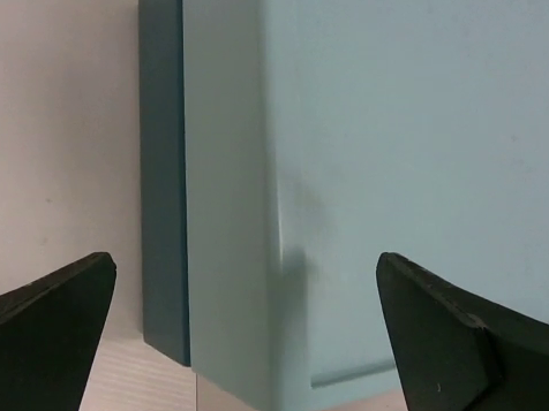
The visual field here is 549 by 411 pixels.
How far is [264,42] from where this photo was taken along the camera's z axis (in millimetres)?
169

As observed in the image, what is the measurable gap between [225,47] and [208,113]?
0.03 metres

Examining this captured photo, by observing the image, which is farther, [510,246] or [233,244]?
[510,246]

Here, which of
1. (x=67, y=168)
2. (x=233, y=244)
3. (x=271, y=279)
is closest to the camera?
(x=271, y=279)

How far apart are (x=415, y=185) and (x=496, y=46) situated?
0.357 feet

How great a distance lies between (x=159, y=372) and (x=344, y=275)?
177 mm

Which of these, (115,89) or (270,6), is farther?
(115,89)

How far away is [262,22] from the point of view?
0.556ft

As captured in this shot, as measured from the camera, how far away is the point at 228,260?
0.18 metres

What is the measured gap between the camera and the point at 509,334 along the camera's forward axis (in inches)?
3.16

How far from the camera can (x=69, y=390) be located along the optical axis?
0.369 ft

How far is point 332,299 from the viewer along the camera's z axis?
17.0 centimetres

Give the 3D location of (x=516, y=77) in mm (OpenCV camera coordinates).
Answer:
(137, -73, 257)

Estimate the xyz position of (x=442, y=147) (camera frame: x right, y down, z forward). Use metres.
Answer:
(0.080, -0.027, 0.216)

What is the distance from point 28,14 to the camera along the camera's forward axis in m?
0.27

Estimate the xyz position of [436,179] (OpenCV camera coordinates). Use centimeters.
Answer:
(7.5, -1.2, 21.1)

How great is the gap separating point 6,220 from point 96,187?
0.05 metres

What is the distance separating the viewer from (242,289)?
0.17m

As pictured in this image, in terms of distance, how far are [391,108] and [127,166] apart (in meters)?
0.18

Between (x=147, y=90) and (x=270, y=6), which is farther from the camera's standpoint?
(x=147, y=90)

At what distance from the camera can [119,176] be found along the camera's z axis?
11.45 inches

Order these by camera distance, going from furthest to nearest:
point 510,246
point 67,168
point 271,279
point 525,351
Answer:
point 67,168
point 510,246
point 271,279
point 525,351

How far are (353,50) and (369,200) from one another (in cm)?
6.4
